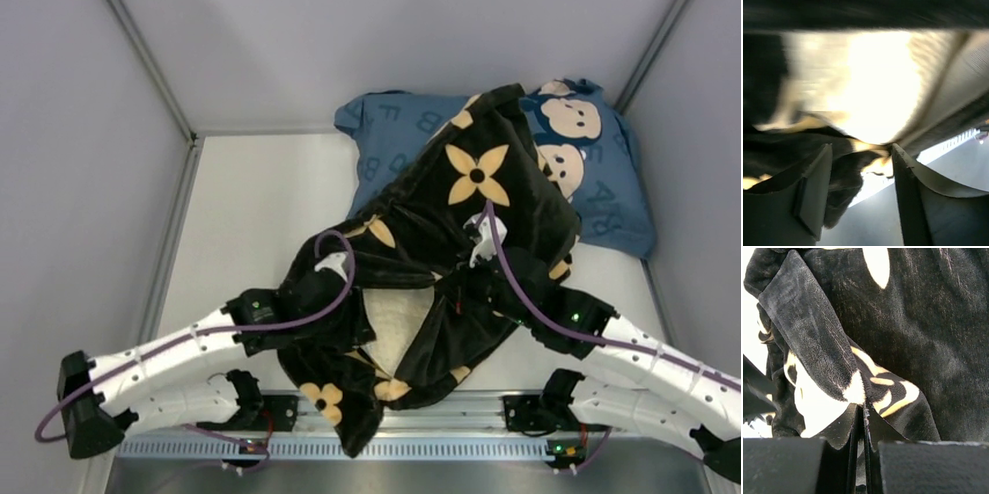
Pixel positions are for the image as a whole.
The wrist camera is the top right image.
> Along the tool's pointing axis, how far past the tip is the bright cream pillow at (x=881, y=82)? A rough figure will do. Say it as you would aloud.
six centimetres
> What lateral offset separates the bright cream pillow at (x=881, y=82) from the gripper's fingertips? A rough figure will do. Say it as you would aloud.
right by two centimetres
